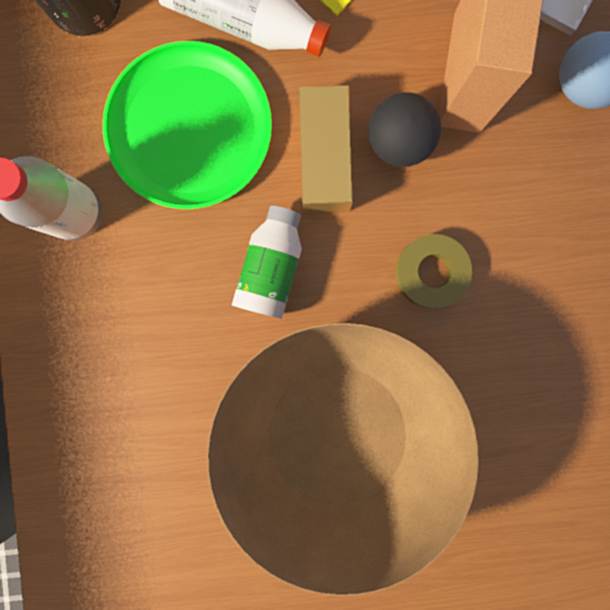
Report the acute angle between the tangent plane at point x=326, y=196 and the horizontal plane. 1 degree.
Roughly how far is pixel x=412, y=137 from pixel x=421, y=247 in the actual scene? 4.0 in.
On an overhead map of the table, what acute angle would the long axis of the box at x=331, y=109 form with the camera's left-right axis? 88 degrees.
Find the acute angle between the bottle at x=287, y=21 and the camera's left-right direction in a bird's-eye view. 23 degrees.
